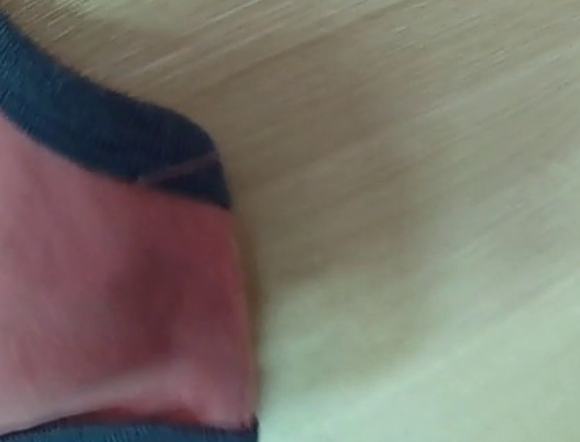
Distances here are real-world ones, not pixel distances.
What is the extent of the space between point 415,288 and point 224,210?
4.7cm

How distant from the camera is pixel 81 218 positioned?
0.121 m

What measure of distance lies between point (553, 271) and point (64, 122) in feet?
0.396

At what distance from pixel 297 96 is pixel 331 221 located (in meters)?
0.028

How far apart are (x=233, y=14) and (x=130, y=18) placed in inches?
0.89

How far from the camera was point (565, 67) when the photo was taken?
0.123 meters

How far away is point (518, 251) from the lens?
0.424ft

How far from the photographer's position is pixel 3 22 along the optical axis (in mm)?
111

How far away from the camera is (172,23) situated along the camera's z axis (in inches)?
4.57

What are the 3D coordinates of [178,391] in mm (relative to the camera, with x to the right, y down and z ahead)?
(-26, 40, 129)

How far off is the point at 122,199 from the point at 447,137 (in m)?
0.073

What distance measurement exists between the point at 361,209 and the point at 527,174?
42 mm

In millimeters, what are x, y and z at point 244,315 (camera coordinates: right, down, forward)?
(-10, 21, 126)

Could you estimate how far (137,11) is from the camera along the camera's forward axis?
0.115 metres

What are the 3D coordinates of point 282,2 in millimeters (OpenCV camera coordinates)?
(-2, -47, 117)

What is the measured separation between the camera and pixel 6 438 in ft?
0.417

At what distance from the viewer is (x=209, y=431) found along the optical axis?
5.09 inches

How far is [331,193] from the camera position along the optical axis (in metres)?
0.124
